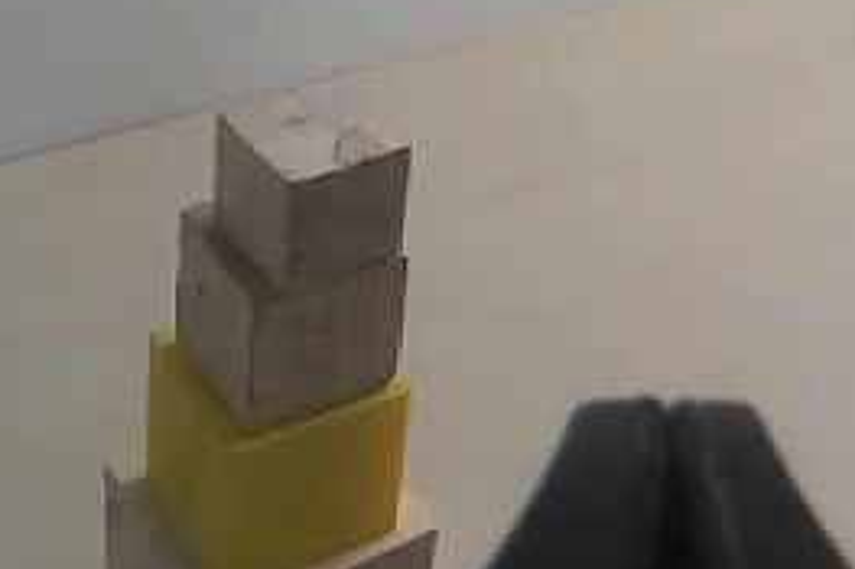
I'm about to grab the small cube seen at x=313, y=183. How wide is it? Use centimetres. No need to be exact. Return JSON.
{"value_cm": 5}
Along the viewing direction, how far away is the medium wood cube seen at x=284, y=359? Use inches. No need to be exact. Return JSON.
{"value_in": 18}
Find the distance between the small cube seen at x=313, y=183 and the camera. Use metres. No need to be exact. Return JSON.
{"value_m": 0.43}
